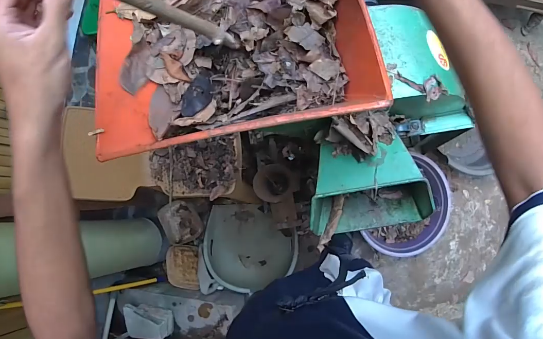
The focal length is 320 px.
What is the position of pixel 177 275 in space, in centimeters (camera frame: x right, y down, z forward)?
(-50.2, 57.5, 159.4)

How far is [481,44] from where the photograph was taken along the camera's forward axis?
0.19 metres

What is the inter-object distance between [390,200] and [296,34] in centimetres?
44.7

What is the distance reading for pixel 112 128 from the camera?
0.40 meters

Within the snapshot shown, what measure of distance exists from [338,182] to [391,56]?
0.27 m

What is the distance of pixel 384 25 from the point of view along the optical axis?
557 millimetres

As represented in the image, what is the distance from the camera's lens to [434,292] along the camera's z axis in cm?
135.0

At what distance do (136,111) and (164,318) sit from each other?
4.105 ft

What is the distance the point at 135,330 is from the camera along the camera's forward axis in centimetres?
126.1

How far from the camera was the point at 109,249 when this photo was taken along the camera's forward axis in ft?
3.52

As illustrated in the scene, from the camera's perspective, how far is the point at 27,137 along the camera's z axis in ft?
0.59

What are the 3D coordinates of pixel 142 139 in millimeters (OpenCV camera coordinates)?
(-183, -45, 428)

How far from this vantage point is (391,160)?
1.839 ft

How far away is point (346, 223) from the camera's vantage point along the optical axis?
0.69m

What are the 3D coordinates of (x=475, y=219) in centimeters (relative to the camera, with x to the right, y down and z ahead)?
(104.1, 22.3, 134.1)

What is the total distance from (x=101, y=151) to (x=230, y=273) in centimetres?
122.8
